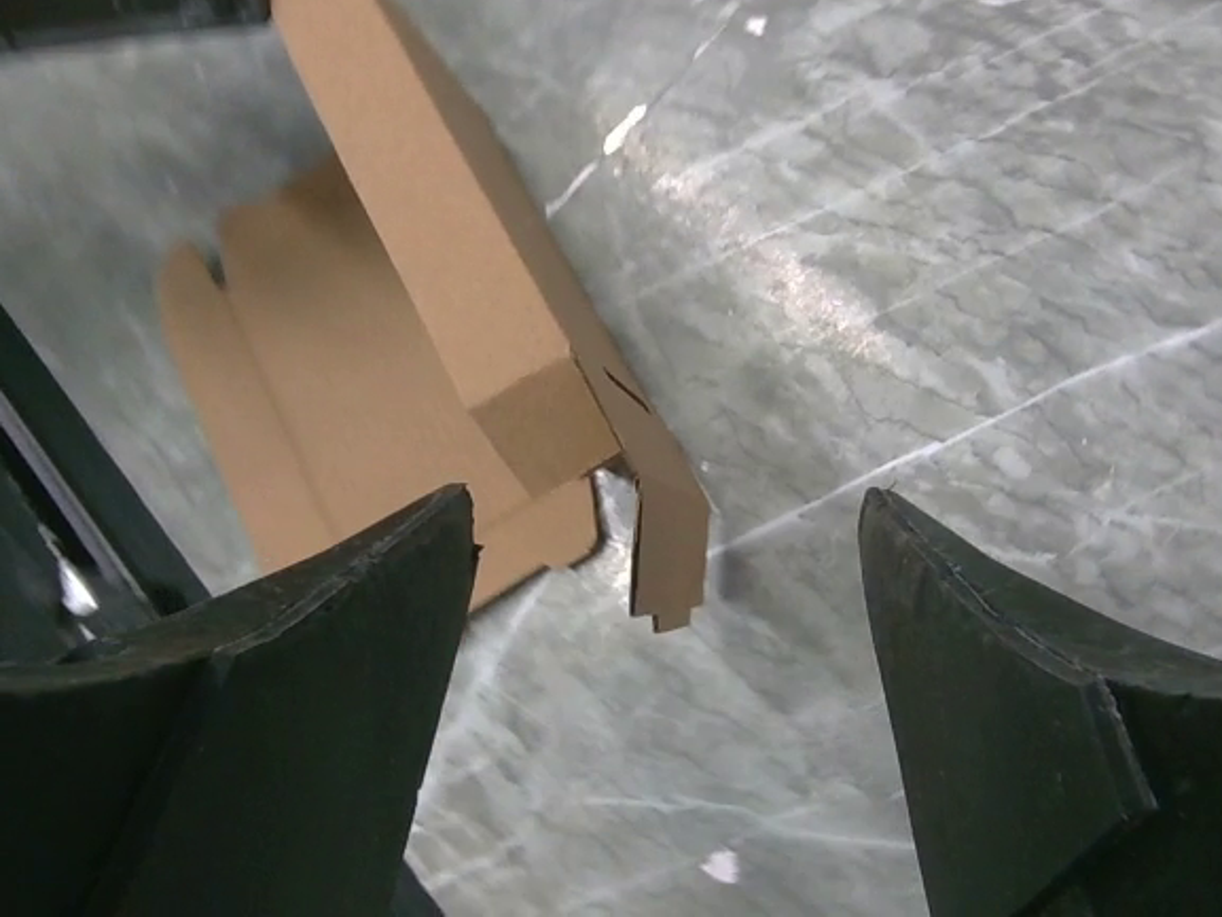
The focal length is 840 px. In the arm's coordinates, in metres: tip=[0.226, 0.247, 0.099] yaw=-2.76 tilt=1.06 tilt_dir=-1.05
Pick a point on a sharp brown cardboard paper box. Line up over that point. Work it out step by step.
Sharp brown cardboard paper box: pixel (403, 339)
Where the gripper would land: (752, 521)
Error right in the picture ≈ -0.112 m
Error up in the picture ≈ 0.058 m
Picture right, in the arm's axes = (cos(yaw), sin(yaw)) = (cos(-2.76), sin(-2.76)) = (-0.928, -0.372)
Picture up, in the arm's axes = (-sin(yaw), cos(yaw)) = (0.372, -0.928)
Move = error right × picture right + error up × picture up = -0.112 × (-0.928, -0.372) + 0.058 × (0.372, -0.928) = (0.126, -0.012) m
New position = tip + move = (0.226, 0.247) + (0.126, -0.012) = (0.352, 0.235) m
Distance to move = √(0.126² + (-0.012)²) = 0.127 m
Lined up to begin with (within 0.02 m)? 0.127 ≥ 0.02, so no
